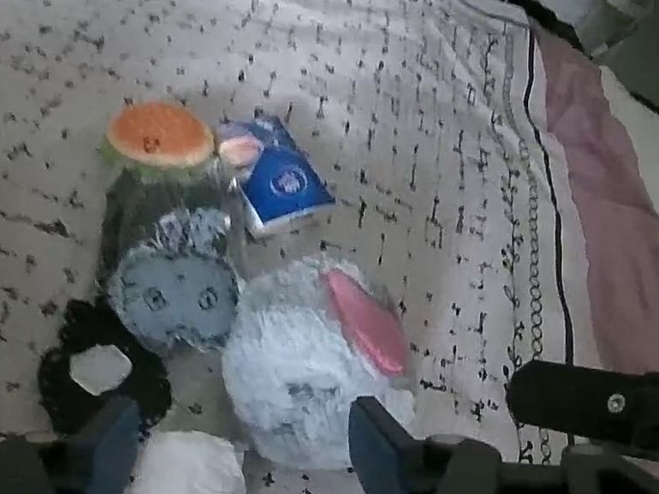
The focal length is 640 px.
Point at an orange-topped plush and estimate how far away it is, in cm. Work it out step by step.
Position in the image: (156, 137)
Edges: (106, 136), (215, 136)
Size in pixels = 215 - 106 = 109 px
True size ≈ 6.0 cm
Depth = focal length * true size / size in pixels = 640 * 6.0 / 109 = 35.2 cm
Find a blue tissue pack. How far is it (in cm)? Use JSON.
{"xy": [284, 188], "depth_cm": 35.4}
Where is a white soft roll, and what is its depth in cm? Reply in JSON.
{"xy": [191, 486], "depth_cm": 23.3}
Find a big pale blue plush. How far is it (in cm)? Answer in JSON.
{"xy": [305, 361], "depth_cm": 24.5}
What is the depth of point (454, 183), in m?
0.457
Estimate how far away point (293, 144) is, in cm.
38.1
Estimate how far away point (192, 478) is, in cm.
23.5
